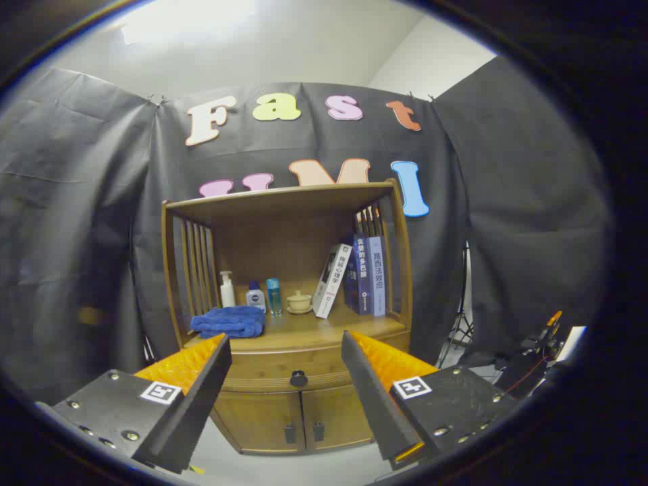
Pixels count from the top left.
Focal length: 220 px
**Find the distance between the spot at pixel <126, 248> and the camera. Answer in cm.**
62.6

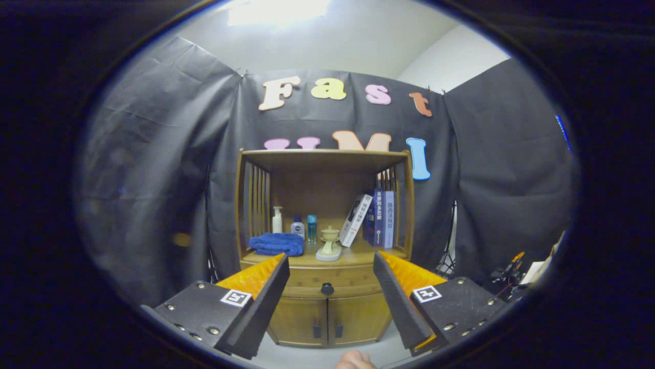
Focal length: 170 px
**Find the distance between the folded blue towel at <277, 244> and the camera. Answer in cm.**
50.7

